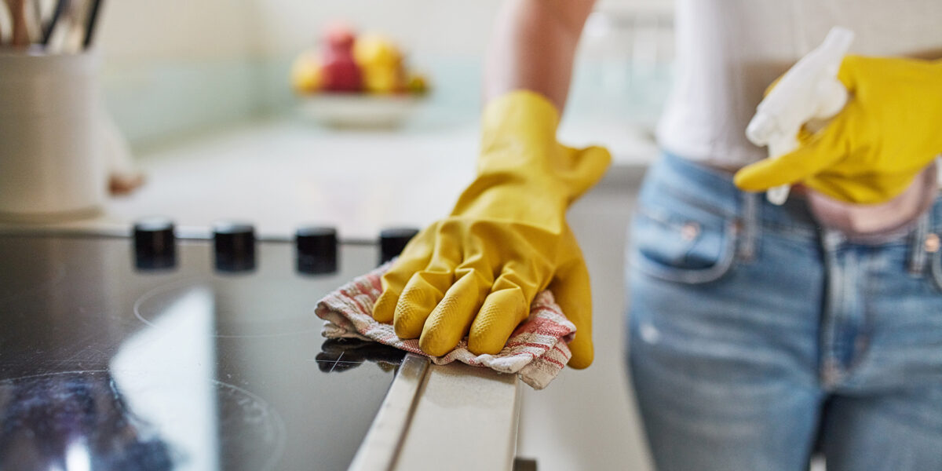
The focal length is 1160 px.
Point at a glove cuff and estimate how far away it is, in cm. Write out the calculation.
Pixel: (519, 118)
Opposite edges: (481, 122), (559, 114)
Size in pixels = √((559 - 481)² + (122 - 114)²) = 78 px
Physical size ≈ 7.0 cm
Depth = focal length · physical size / size in pixels = 1160 · 7.0 / 78 = 104.1 cm
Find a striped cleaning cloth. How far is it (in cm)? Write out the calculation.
Pixel: (516, 355)
Opposite edges: (316, 308), (571, 353)
Size in pixels = √((571 - 316)² + (353 - 308)²) = 259 px
Physical size ≈ 18.3 cm
Depth = focal length · physical size / size in pixels = 1160 · 18.3 / 259 = 82.0 cm
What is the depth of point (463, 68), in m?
2.502
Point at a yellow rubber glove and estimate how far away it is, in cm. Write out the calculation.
Pixel: (499, 240)
Opposite edges: (437, 355), (557, 112)
Size in pixels = √((557 - 437)² + (355 - 112)²) = 271 px
Physical size ≈ 21.2 cm
Depth = focal length · physical size / size in pixels = 1160 · 21.2 / 271 = 90.7 cm
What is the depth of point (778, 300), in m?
1.159
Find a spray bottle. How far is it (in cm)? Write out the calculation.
Pixel: (801, 102)
Opposite edges: (767, 196), (846, 28)
Size in pixels = √((846 - 767)² + (196 - 28)²) = 186 px
Physical size ≈ 15.2 cm
Depth = focal length · physical size / size in pixels = 1160 · 15.2 / 186 = 94.8 cm
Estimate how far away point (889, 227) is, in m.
1.127
